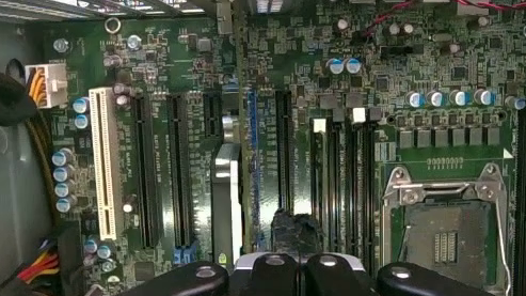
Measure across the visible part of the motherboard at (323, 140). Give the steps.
Actual span ≈ 27.2 cm
Opposite edges: (54, 145), (516, 137)
Apparent span = √((516 - 54)² + (145 - 137)²) = 462 px
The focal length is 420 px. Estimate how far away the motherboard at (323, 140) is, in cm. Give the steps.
Depth = focal length × actual span / apparent span = 420 × 27.2 / 462 = 24.7 cm
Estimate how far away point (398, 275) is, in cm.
9.9
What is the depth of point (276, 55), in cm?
24.2
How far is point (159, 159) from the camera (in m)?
0.245
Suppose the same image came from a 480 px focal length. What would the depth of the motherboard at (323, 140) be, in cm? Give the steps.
Depth = focal length × actual span / apparent span = 480 × 27.2 / 462 = 28.3 cm
